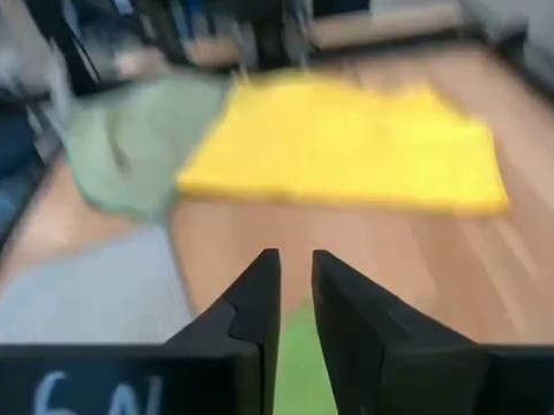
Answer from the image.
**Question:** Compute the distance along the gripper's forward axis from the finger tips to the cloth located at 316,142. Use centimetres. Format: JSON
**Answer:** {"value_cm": 40.9}

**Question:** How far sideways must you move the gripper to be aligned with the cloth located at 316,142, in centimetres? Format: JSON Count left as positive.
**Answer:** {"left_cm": -5.1}

